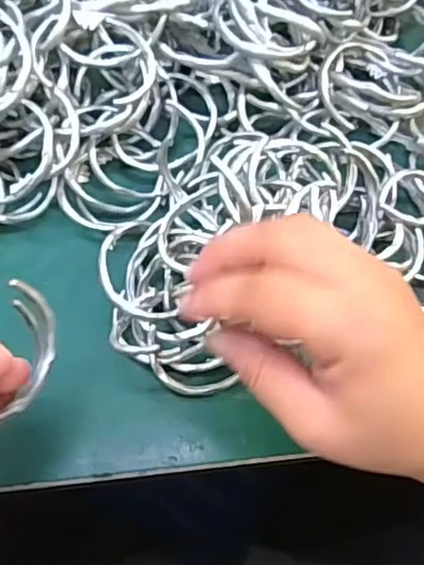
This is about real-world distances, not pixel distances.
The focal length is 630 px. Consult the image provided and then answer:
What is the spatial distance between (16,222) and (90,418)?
12.2 cm

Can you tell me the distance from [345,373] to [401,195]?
0.210 metres

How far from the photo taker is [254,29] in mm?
361

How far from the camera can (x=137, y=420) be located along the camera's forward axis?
0.328 metres

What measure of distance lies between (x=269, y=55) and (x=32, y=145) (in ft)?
0.468

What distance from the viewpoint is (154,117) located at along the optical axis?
1.274 feet

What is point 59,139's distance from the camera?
1.174 ft

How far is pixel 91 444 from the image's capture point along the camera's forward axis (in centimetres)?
31.9

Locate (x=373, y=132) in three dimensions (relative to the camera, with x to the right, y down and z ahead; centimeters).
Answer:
(10.3, -9.5, 40.6)

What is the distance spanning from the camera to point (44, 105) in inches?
14.40

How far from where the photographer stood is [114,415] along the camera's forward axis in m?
0.328

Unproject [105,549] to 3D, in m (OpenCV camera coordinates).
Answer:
(-0.080, 0.199, 0.467)

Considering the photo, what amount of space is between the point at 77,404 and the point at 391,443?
0.170m

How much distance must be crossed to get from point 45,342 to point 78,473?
73mm

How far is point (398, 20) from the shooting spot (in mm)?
445

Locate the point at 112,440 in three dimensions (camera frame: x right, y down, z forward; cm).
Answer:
(-5.1, 8.1, 32.2)

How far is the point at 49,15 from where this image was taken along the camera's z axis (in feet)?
1.154
